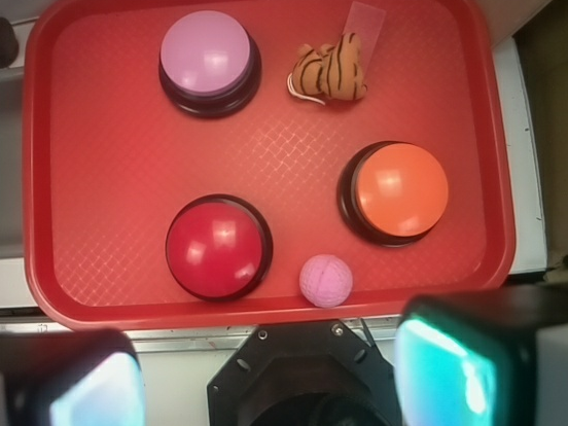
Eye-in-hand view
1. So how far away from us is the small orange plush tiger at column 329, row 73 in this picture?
0.269 metres
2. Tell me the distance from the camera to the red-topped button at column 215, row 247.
0.247 metres
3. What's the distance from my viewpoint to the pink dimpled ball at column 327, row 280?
0.261 metres
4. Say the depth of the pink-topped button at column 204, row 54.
0.262 metres
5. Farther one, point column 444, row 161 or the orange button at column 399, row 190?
Point column 444, row 161
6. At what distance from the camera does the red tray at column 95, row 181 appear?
0.285 metres
